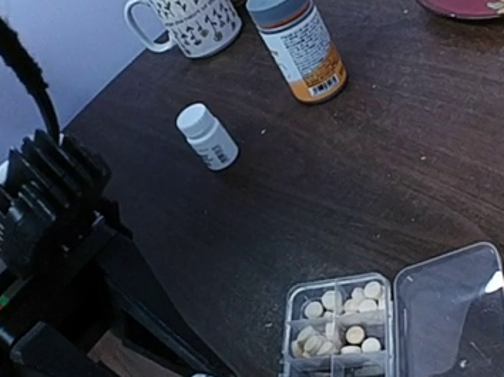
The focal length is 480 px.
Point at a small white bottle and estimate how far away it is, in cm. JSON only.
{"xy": [205, 134], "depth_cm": 40.9}
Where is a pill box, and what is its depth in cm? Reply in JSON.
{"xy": [443, 376], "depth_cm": 24.1}
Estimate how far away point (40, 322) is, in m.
0.162
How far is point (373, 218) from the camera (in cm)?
33.2
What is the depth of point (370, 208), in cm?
33.8
